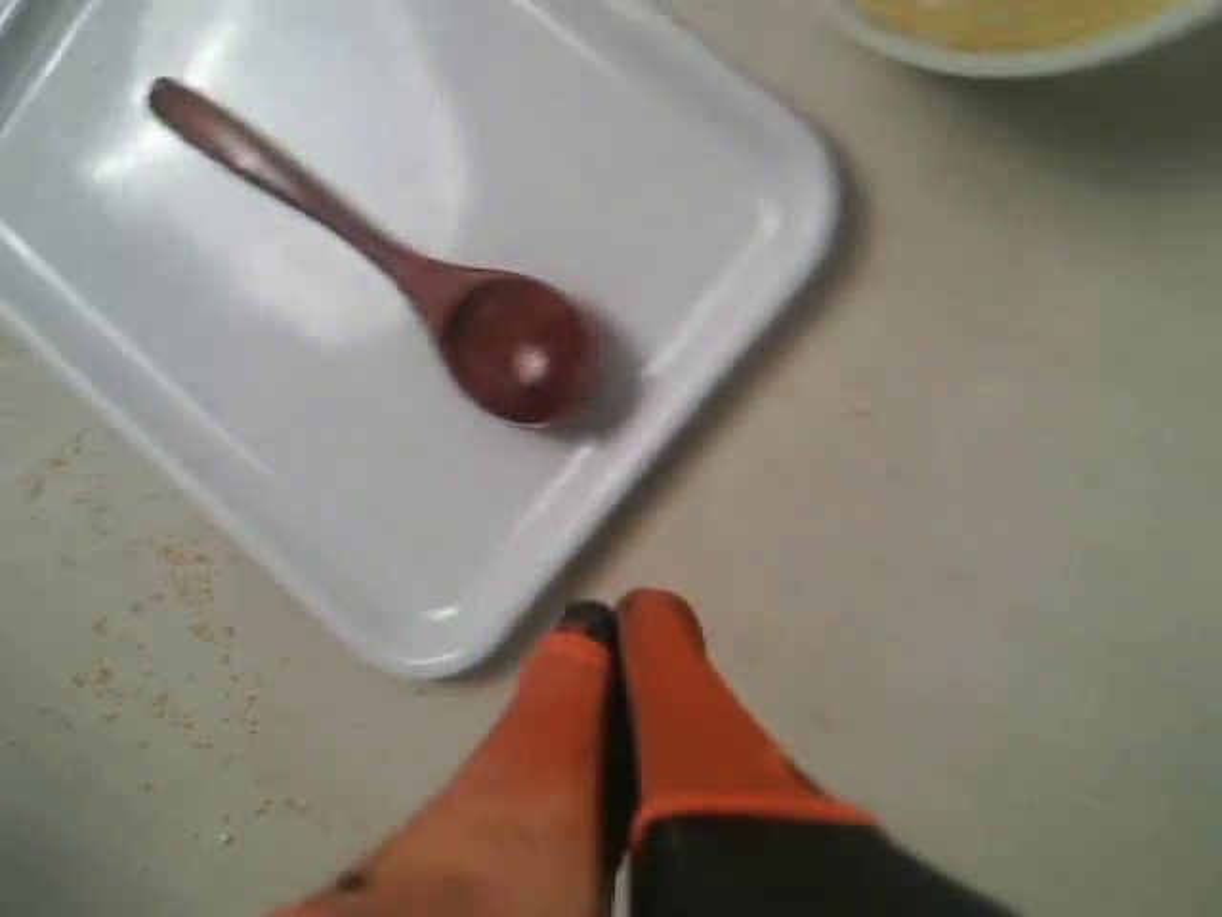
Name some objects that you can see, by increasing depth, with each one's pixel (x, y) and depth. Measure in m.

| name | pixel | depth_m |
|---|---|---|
| white bowl | [1117, 44] | 0.195 |
| brown wooden spoon | [527, 354] | 0.253 |
| white tray | [594, 148] | 0.273 |

